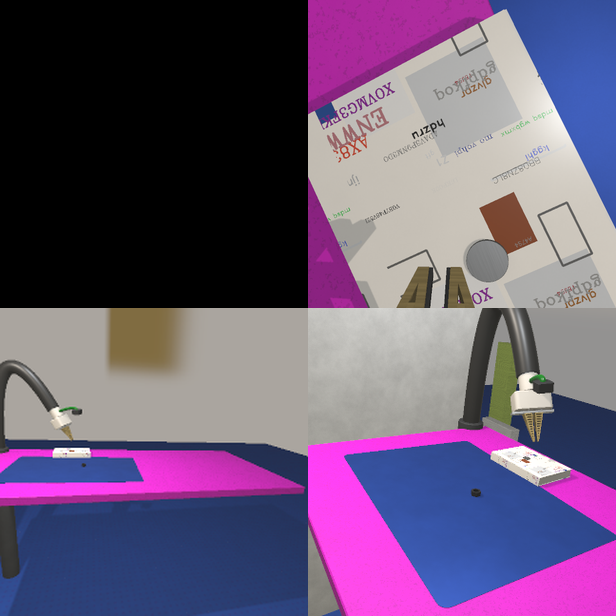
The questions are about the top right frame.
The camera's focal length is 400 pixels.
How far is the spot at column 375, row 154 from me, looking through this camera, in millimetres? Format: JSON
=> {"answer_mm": 194}
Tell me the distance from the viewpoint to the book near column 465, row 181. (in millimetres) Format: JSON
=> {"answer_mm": 188}
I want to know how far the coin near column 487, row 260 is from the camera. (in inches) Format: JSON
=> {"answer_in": 7.3}
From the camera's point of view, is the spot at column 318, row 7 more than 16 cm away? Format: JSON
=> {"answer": true}
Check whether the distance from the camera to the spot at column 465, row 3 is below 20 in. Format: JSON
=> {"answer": true}
